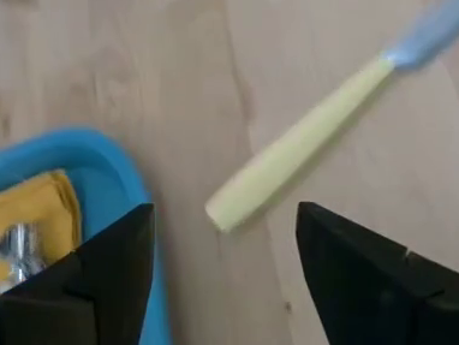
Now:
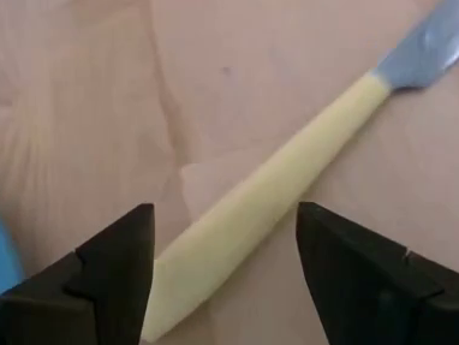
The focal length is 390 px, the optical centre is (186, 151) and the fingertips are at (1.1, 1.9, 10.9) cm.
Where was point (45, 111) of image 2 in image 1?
[153, 89]
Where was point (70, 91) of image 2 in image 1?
[170, 75]
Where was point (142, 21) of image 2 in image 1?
[221, 21]
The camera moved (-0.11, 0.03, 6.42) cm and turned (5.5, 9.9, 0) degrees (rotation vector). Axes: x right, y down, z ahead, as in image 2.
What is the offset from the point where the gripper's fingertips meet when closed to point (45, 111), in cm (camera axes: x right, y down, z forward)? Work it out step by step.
Match in image 1: (153, 89)
Lens distortion: small
Corrected for the turn = (153, 89) rotated by (-5.5, -9.9, 0) degrees = (84, 126)
Disparity in x = 84 - 45 = 39 px
Pixels from centre = 84 - 186 = -102 px
Depth = (focal length * move right - pixels from centre * move ahead) / disparity = (390 * (-0.11) - (-102) * 6.42) / 39 = (-42.9 - (-654.84)) / 39 = 611.94 / 39 = 15.7 cm
Right of the camera = (x - centre x) * depth / focal length = (45 - 186) * 15.7 / 390 = -5.7 cm
Down from the camera = (y - centre y) * depth / focal length = (111 - 151) * 15.7 / 390 = -1.6 cm
Offset = (right, down, depth) - fingertips = (-5.7, -1.6, 15.7) - (1.1, 1.9, 10.9) = (-6.8, -3.5, 4.8) cm
Would the fingertips close on that exact spot? no
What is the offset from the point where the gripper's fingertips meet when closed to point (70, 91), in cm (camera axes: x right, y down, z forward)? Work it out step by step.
Match in image 1: (170, 75)
Lens distortion: small
Corrected for the turn = (170, 75) rotated by (-5.5, -9.9, 0) degrees = (102, 112)
Disparity in x = 102 - 70 = 32 px
Pixels from centre = 102 - 186 = -84 px
Depth = (focal length * move right - pixels from centre * move ahead) / disparity = (390 * (-0.11) - (-84) * 6.42) / 32 = (-42.9 - (-539.28)) / 32 = 496.38 / 32 = 15.5 cm
Right of the camera = (x - centre x) * depth / focal length = (70 - 186) * 15.5 / 390 = -4.6 cm
Down from the camera = (y - centre y) * depth / focal length = (91 - 151) * 15.5 / 390 = -2.4 cm
Offset = (right, down, depth) - fingertips = (-4.6, -2.4, 15.5) - (1.1, 1.9, 10.9) = (-5.7, -4.3, 4.6) cm
Would the fingertips close on that exact spot? no
